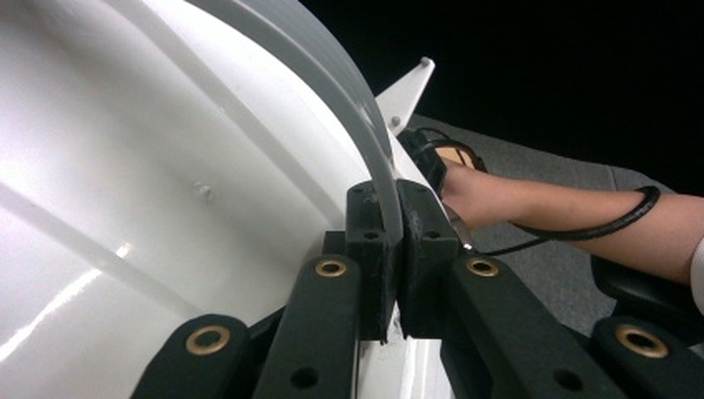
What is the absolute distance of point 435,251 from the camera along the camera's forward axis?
0.260 ft

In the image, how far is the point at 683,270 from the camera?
35.8cm

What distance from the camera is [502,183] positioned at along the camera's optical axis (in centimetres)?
35.2

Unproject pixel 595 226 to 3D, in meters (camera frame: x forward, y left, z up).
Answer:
(0.360, -0.247, -0.028)

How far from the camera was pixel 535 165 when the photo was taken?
144.5 centimetres

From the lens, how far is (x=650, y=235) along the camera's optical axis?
0.356 metres

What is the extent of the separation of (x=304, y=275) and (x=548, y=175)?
1.611m

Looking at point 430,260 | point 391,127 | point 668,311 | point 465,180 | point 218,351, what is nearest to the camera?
point 218,351

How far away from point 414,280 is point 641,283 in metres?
0.430

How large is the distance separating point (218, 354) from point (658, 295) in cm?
47.6

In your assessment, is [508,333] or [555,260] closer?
[508,333]

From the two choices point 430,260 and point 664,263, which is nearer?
point 430,260

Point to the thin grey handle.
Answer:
[366, 142]

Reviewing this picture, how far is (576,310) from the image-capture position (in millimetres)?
1165

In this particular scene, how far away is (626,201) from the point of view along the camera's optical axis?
363 mm

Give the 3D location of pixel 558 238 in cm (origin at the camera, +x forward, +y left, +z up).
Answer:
(37.4, -21.8, -4.1)

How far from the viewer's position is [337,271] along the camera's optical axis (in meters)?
0.073
